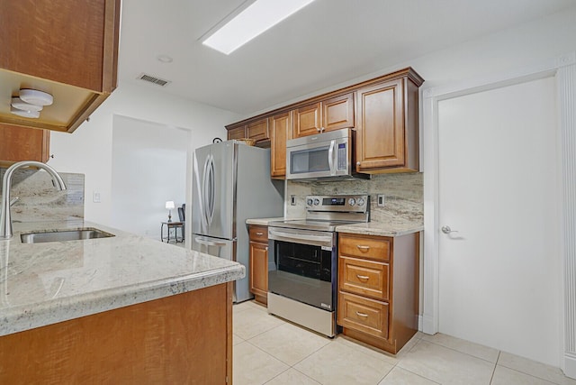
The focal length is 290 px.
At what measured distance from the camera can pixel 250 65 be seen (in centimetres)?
282

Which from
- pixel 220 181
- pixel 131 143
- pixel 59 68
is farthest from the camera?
pixel 131 143

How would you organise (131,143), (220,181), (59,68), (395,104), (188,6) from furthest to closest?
1. (131,143)
2. (220,181)
3. (395,104)
4. (188,6)
5. (59,68)

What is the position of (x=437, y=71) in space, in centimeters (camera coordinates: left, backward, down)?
(-130, -254, -105)

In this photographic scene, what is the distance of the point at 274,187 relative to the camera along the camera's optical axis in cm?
359

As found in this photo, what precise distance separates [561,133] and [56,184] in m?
3.02

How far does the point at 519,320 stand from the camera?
215 cm

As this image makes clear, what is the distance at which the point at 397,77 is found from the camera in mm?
2402

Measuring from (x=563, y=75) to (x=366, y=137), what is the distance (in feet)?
4.40

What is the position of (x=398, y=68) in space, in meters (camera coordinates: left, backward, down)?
(-1.05, -2.78, -1.18)

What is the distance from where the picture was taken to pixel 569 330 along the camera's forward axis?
1.86 meters

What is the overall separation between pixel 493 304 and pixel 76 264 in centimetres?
270

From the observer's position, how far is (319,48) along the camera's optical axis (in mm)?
2500

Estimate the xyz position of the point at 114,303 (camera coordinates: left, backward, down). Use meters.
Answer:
(0.35, -0.59, 0.22)

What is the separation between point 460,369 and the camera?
6.41 ft

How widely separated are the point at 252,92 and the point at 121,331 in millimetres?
3265

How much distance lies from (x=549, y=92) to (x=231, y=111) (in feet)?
11.4

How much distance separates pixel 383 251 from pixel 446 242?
0.76 meters

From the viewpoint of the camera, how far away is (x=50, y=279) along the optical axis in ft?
2.20

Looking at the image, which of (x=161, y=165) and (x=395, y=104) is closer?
(x=395, y=104)

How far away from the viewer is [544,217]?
2066 mm

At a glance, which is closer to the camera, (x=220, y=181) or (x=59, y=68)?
(x=59, y=68)

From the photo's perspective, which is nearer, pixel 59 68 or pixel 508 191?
pixel 59 68
